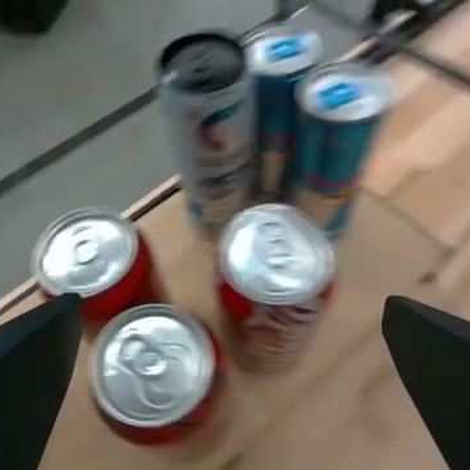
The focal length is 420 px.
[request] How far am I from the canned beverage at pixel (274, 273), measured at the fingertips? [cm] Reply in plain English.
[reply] My estimate: 9.4cm.
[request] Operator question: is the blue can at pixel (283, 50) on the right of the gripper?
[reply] yes
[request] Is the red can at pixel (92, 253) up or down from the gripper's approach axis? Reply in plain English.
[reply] It's down in the gripper's frame.
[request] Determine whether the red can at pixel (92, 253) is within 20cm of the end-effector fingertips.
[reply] yes
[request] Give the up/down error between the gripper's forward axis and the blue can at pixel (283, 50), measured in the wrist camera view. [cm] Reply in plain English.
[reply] 7.7cm up in the tool frame.
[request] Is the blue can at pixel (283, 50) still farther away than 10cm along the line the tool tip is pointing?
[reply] yes
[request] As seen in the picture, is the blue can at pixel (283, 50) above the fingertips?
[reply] Yes.
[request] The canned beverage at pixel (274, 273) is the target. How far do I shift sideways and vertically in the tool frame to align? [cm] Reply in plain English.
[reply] Move the gripper 2.7cm right and 2.8cm down.
